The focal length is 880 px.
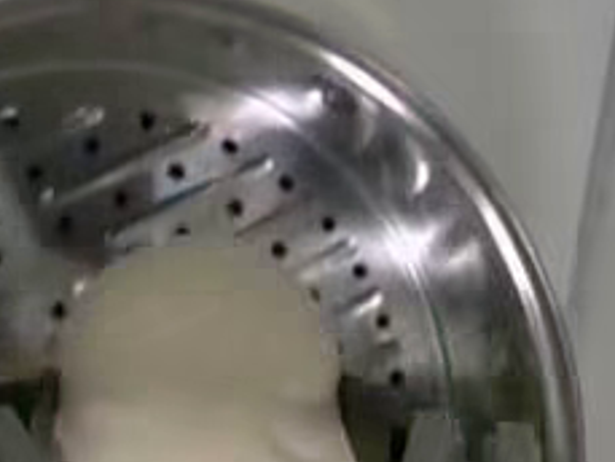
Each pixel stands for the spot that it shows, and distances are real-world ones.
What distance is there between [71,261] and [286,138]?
100 mm

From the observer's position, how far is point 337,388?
239mm

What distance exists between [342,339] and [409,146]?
0.090m

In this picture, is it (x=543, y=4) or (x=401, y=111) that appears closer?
(x=401, y=111)

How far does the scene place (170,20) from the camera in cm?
28.7

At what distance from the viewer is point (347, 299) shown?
0.367 meters

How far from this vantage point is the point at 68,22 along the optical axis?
271 mm

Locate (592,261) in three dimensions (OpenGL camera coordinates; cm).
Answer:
(17.7, -1.9, -59.9)

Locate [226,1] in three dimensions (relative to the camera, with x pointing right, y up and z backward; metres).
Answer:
(-0.027, 0.075, -0.283)

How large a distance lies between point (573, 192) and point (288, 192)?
29.7 cm

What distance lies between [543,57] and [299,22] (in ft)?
1.142

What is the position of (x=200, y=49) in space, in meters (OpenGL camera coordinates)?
(-0.040, 0.067, -0.323)

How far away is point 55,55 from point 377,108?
0.382 feet

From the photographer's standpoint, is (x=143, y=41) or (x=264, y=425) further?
(x=143, y=41)

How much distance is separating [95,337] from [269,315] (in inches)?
1.84

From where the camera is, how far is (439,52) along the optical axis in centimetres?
57.0

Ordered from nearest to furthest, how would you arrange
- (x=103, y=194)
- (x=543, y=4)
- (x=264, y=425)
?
(x=264, y=425) < (x=103, y=194) < (x=543, y=4)

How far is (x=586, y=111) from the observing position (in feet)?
2.011

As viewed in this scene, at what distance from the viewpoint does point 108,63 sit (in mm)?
329

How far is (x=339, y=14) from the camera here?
54.1 cm

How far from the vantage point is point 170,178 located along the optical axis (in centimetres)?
34.5

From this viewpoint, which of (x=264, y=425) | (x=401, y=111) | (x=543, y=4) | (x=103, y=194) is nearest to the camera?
(x=264, y=425)

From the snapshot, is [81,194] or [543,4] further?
[543,4]
